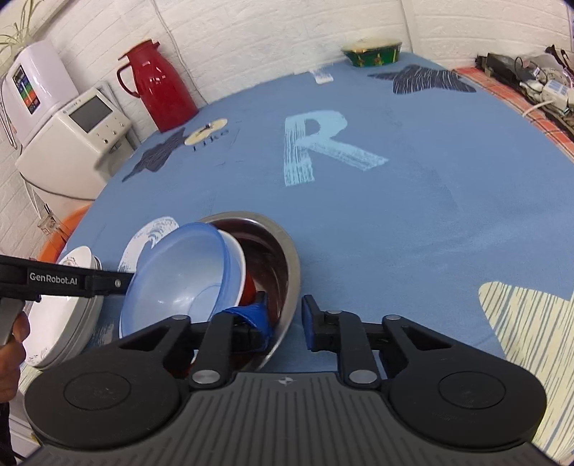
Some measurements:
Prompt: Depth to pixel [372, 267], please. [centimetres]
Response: About 18.8 centimetres

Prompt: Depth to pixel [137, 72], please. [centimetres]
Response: About 57.9 centimetres

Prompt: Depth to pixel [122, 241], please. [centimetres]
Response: About 34.3 centimetres

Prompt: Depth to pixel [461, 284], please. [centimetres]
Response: About 15.2 centimetres

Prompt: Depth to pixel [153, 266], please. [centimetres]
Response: About 16.6 centimetres

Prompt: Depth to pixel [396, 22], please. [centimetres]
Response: About 54.3 centimetres

